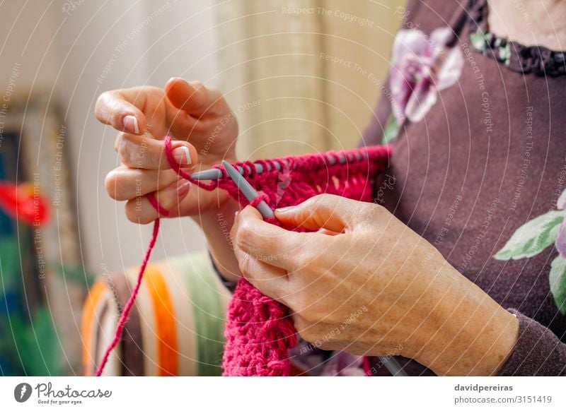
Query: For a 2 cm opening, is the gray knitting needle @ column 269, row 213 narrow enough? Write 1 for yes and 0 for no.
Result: 1
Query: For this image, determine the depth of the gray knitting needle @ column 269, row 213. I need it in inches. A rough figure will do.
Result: Roughly 19 in.
